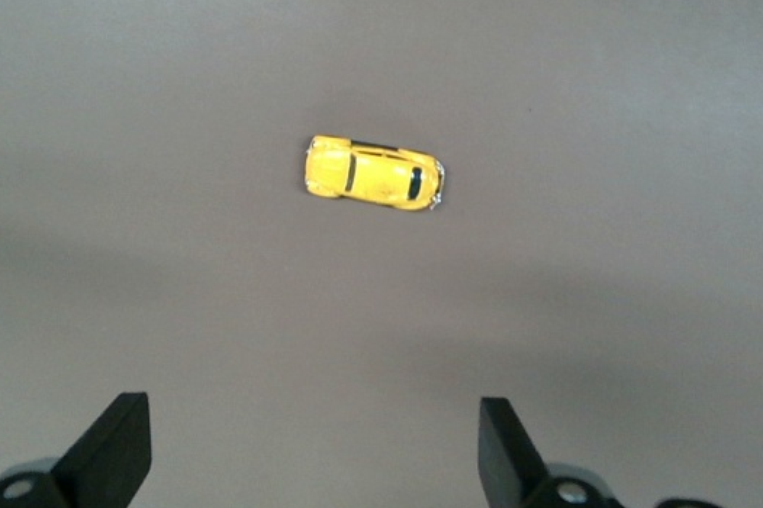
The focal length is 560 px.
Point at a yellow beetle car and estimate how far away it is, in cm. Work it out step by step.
Location: (376, 173)
Edges: (306, 163), (442, 184)
Apparent span = sqrt((442 - 306)**2 + (184 - 163)**2) = 138 px
Real span ~ 10.8 cm
Depth = focal length * real span / apparent span = 560 * 10.8 / 138 = 43.8 cm
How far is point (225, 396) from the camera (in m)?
0.50
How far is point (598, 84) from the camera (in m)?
0.44
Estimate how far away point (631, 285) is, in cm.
46.8
